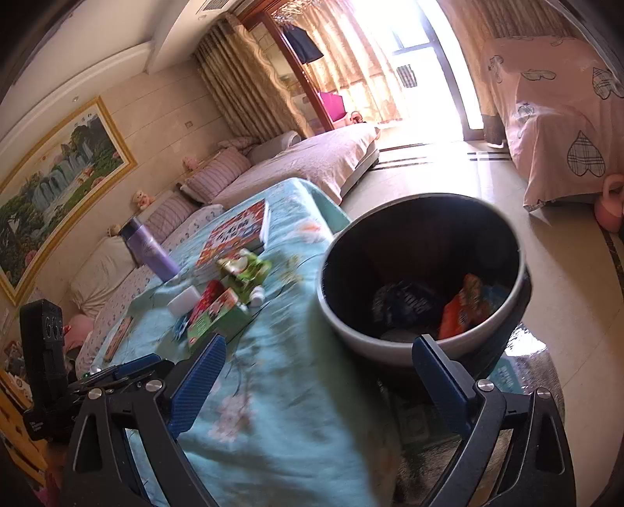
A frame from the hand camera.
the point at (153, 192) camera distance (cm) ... 202.9
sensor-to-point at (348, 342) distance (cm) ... 18.2
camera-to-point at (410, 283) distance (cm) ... 26.8
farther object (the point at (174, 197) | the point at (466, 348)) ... point at (174, 197)
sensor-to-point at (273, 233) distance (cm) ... 43.9
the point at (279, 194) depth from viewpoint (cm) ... 60.4
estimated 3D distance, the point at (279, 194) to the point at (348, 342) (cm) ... 50.6
